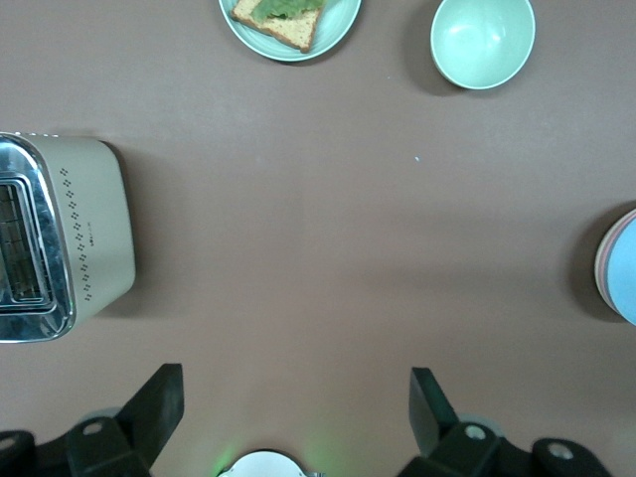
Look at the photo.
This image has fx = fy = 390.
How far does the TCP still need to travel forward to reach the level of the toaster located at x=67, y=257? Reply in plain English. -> The remaining forward travel before the fingers are even with the toaster located at x=67, y=257 is 28.9 cm.
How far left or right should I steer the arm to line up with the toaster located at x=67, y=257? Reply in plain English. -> In the left-right direction, the toaster located at x=67, y=257 is displaced from the claw by 29.0 cm left.
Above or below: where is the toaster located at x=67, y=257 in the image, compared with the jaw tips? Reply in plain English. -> The toaster located at x=67, y=257 appears above the jaw tips in the image.
